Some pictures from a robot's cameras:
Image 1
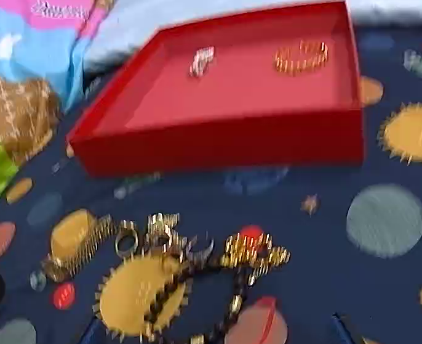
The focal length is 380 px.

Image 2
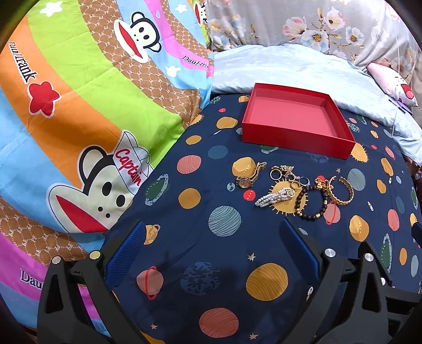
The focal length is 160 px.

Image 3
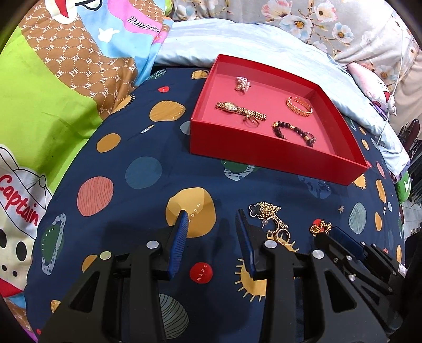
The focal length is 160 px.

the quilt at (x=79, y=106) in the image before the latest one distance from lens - 20 centimeters
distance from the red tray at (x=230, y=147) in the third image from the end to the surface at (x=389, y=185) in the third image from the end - 12 centimeters
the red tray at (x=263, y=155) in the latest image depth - 16 centimeters
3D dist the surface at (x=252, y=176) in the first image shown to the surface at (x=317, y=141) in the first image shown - 5 centimeters
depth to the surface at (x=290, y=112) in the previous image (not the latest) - 38 centimeters
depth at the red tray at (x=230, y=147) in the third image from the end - 28 centimeters
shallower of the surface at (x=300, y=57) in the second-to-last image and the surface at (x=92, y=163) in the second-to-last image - the surface at (x=92, y=163) in the second-to-last image
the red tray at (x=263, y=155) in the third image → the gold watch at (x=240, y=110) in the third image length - 10 centimeters
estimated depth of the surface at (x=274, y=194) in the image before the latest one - 23 centimeters
